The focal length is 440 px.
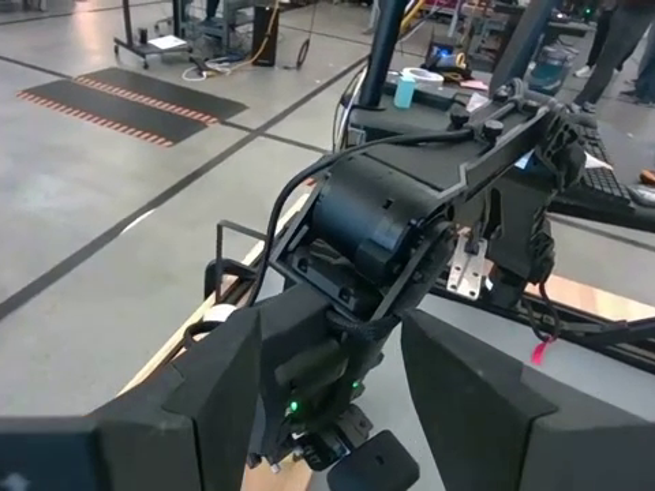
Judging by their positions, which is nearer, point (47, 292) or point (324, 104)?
point (47, 292)

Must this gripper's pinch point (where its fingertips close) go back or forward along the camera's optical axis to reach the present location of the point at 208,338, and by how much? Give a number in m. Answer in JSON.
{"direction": "back", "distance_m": 0.024}

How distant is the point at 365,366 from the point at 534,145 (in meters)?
0.21

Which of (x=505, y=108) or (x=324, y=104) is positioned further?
(x=324, y=104)

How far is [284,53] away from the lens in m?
4.28

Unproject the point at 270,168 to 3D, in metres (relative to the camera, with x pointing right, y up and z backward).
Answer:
(-0.343, 0.459, -2.624)

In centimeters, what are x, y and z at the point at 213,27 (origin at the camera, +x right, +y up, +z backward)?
(-98.5, 187.3, -373.4)

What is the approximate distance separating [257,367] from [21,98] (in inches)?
144.19

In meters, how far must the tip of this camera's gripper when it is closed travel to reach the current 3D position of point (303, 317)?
0.11

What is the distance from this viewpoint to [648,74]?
13.074 ft

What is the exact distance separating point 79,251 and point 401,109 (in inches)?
60.88

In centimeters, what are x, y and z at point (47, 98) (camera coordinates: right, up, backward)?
(-197.5, 103.4, -294.9)

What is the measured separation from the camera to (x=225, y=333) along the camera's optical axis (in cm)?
8.8

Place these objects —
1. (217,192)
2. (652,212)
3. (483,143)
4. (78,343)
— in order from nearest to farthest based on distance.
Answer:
(483,143) → (652,212) → (78,343) → (217,192)

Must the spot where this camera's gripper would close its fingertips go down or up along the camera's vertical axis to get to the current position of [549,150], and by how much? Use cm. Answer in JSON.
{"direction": "up", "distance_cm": 9.6}

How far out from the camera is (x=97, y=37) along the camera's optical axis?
13.540 ft

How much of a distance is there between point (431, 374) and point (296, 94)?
3.75 metres

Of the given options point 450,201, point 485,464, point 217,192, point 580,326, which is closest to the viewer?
point 485,464

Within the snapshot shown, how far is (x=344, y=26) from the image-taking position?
510.3cm

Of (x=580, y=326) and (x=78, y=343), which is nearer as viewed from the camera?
(x=580, y=326)

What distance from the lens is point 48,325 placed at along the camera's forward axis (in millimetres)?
1516

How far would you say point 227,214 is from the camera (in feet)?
7.23

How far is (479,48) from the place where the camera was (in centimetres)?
380.1

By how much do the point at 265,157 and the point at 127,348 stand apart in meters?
1.56

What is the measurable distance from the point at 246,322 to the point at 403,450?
0.884 feet

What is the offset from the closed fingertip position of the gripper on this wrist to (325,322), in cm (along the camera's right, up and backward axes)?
(-0.3, -2.1, -12.5)

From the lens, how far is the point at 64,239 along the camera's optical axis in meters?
1.88
